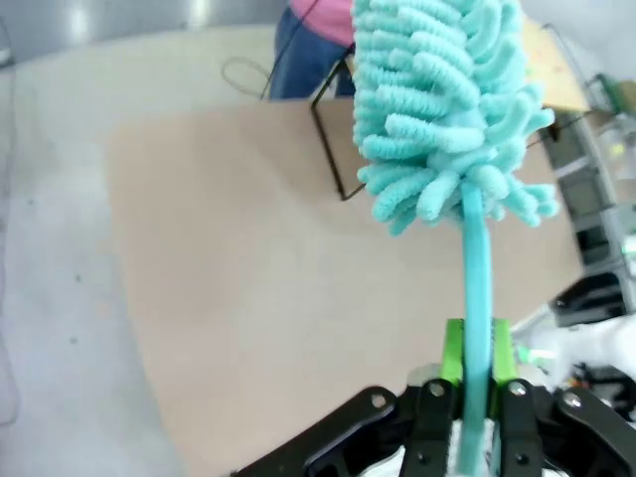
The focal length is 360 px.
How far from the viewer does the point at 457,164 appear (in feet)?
0.417

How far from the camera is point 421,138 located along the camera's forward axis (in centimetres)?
12.3

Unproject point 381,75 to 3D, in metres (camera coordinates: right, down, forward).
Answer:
(0.026, -0.069, 0.134)

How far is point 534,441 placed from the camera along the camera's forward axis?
70 mm

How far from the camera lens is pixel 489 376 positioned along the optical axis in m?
0.105

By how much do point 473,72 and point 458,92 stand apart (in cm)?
1.8

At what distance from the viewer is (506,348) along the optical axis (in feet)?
0.358

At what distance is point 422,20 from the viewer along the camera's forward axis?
120 millimetres

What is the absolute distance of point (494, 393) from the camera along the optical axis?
3.90 inches

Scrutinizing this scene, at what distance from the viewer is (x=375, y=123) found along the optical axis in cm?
14.1

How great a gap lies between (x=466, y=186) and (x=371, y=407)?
3.43 inches

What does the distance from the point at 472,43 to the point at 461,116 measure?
0.036 metres

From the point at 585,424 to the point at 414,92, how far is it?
125 millimetres

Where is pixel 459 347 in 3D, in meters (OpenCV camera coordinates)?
(0.049, 0.036, 0.116)

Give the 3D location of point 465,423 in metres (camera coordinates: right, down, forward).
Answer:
(0.049, 0.060, 0.103)

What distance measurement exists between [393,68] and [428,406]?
0.123 metres

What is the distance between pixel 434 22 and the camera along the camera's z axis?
0.120m

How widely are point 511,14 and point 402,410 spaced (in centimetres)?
16.3
